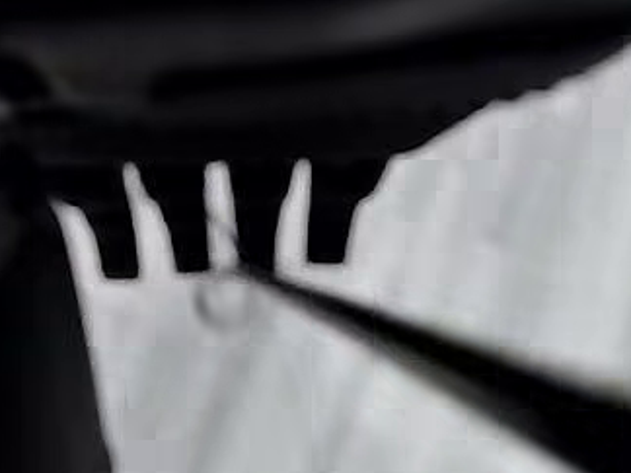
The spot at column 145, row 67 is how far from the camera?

0.058 metres

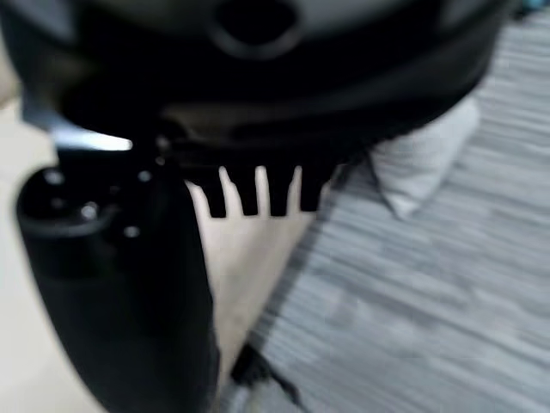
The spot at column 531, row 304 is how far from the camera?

0.540 metres

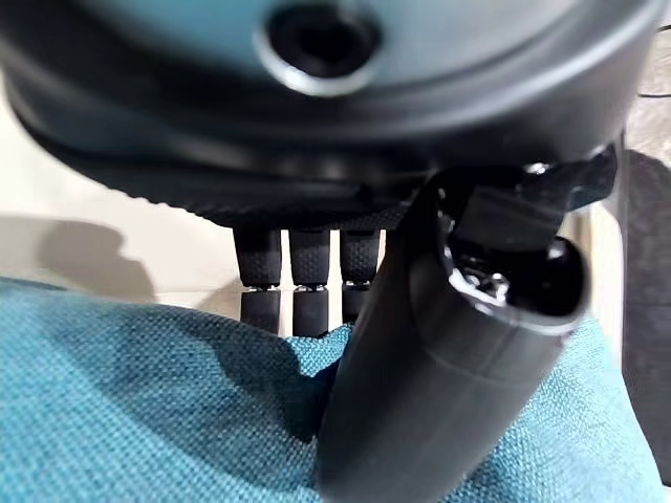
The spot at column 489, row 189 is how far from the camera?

0.063 metres

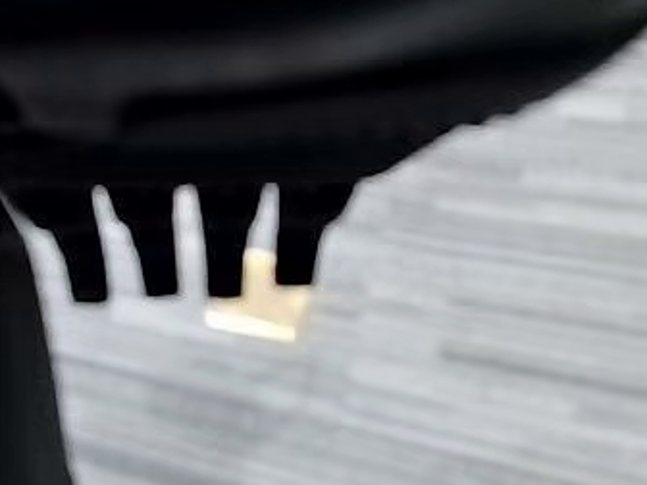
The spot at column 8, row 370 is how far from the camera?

0.081 metres

